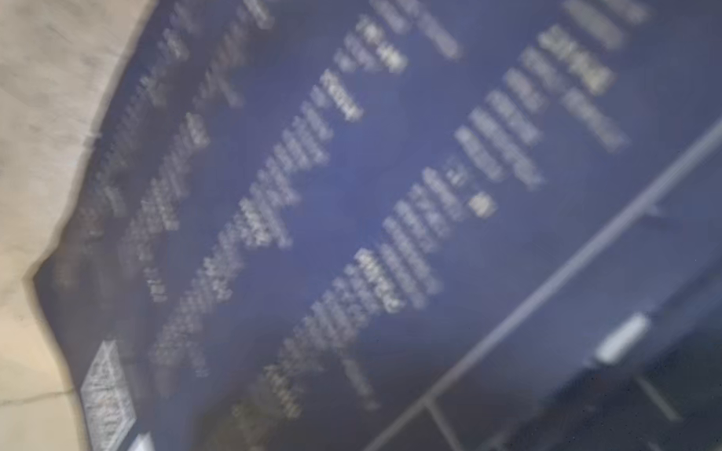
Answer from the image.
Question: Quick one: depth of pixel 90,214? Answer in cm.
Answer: 14.0 centimeters.

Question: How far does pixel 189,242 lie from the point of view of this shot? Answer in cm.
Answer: 11.6 centimeters.

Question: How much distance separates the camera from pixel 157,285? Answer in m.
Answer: 0.121 meters.

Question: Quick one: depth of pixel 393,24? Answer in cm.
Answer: 8.6 centimeters.

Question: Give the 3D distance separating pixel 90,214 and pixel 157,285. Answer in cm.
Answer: 3.4 centimeters.

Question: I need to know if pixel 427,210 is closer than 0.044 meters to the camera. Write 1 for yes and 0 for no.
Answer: 0

